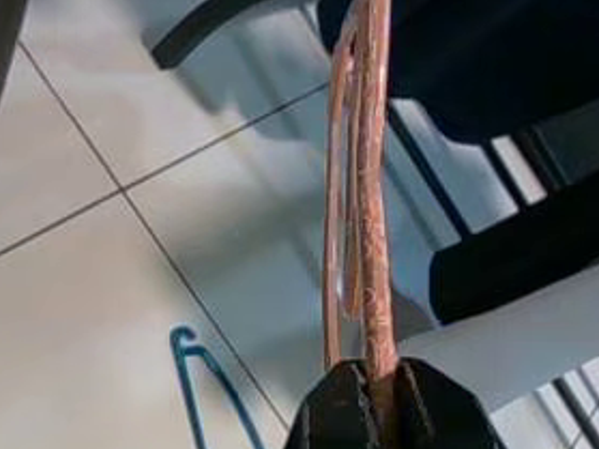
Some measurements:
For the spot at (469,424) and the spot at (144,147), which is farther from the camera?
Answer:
Looks like the spot at (144,147).
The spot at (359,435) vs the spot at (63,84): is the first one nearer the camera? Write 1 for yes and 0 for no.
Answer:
1
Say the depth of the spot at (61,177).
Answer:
Roughly 89.8 cm.
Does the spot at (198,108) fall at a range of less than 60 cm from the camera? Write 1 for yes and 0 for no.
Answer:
0
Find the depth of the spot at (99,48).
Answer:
Estimated at 98.9 cm.
